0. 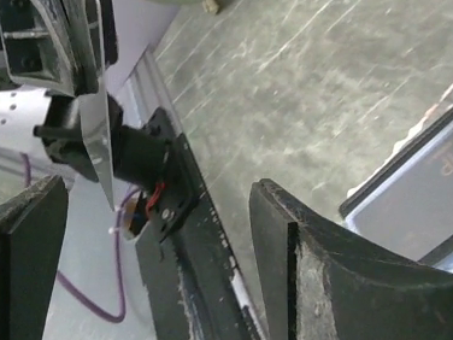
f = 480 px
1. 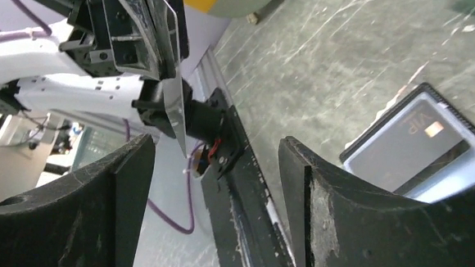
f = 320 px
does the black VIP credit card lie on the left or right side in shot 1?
right

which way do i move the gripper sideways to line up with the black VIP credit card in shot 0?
right

